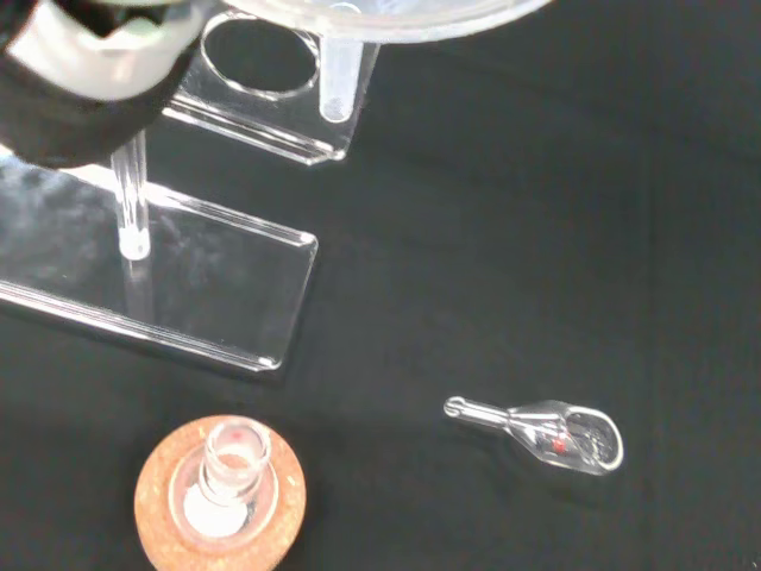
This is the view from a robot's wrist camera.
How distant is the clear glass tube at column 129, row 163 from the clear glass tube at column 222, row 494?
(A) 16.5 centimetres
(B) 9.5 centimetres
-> (A)
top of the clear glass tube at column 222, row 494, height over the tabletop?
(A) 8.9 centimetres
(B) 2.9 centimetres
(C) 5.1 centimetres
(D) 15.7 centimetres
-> (A)
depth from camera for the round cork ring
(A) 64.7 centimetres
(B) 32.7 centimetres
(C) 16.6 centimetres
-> (B)
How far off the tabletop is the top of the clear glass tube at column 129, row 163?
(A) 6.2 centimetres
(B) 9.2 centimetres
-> (B)
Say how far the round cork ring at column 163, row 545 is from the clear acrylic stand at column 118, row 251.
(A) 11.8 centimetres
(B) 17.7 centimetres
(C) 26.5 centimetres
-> (B)
